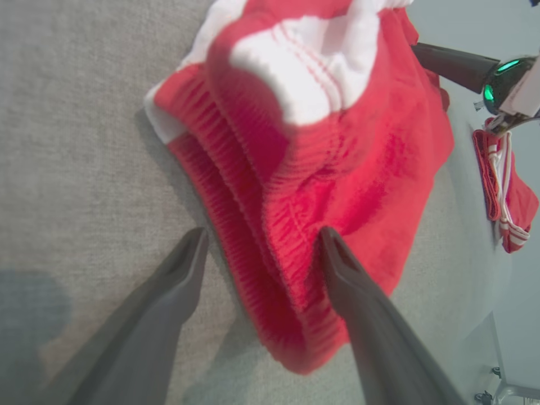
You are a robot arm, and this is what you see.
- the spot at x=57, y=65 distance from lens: 8.4 cm
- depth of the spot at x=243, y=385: 11.0 cm
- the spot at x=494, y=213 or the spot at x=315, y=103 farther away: The spot at x=494, y=213
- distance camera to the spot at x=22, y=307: 6.9 cm
